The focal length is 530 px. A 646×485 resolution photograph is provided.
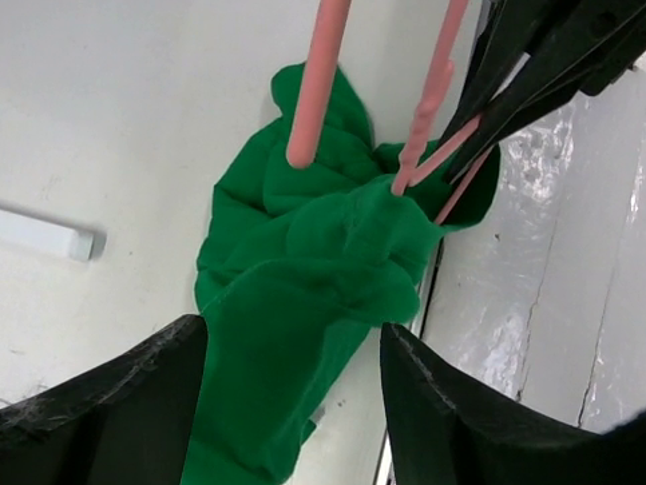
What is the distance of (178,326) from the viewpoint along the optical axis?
0.437 feet

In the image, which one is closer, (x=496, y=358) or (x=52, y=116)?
(x=496, y=358)

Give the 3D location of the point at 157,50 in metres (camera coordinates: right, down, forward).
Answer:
(-0.166, -0.192, 0.531)

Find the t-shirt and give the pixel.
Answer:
(310,257)

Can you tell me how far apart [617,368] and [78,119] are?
22.18 inches

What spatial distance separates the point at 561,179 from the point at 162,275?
1.244 feet

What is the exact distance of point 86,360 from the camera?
1.679 ft

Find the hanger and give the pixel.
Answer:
(317, 70)

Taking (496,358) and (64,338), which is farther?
(64,338)

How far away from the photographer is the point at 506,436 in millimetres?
66

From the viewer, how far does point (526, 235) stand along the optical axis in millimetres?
468

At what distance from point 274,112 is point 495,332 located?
0.946ft

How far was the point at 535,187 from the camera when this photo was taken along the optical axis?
471 millimetres

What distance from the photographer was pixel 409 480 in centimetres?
10.1

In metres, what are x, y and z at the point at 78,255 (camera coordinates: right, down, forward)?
(-0.236, 0.013, 0.500)

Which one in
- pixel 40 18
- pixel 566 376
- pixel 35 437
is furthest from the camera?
pixel 40 18

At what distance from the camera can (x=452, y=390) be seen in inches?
3.59

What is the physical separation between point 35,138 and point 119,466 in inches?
21.50

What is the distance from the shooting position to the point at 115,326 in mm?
511
